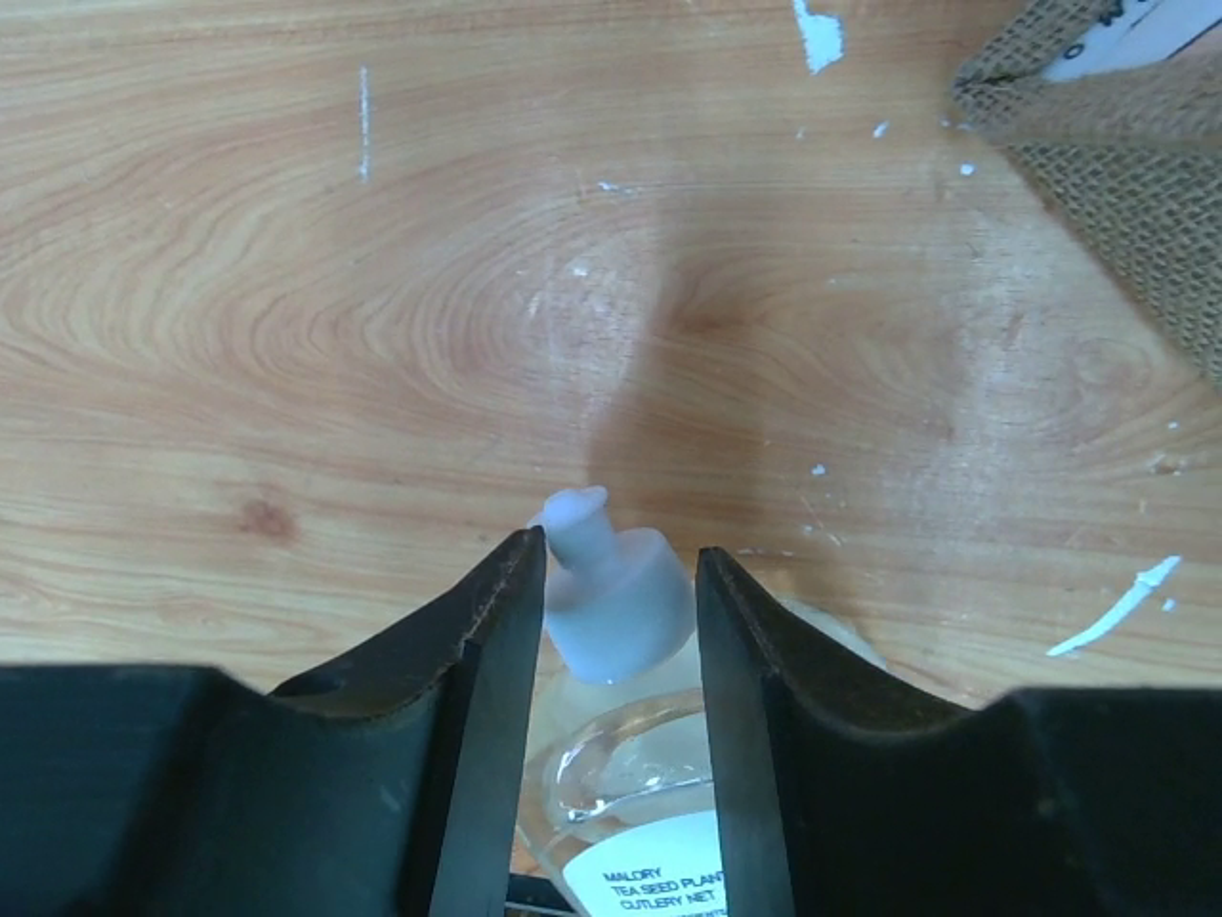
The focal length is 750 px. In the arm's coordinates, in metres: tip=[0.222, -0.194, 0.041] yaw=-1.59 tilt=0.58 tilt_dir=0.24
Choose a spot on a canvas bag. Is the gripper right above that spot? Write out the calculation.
Canvas bag: at (1121, 161)
Going straight down, the gripper lands at: (622, 549)
Gap right in the picture ≈ 0.085 m
Gap up in the picture ≈ 0.077 m
Picture right, in the arm's axes = (cos(yaw), sin(yaw)) = (cos(-1.59), sin(-1.59)) = (-0.019, -1.000)
Picture up, in the arm's axes = (-sin(yaw), cos(yaw)) = (1.000, -0.019)
Move = gap right × picture right + gap up × picture up = 0.085 × (-0.019, -1.000) + 0.077 × (1.000, -0.019) = (0.075, -0.086) m
New position = tip + move = (0.222, -0.194) + (0.075, -0.086) = (0.297, -0.280) m
Length of the move = √(0.075² + (-0.086)²) = 0.114 m
Lined up (within 0.02 m)? 0.114 ≥ 0.02, so no
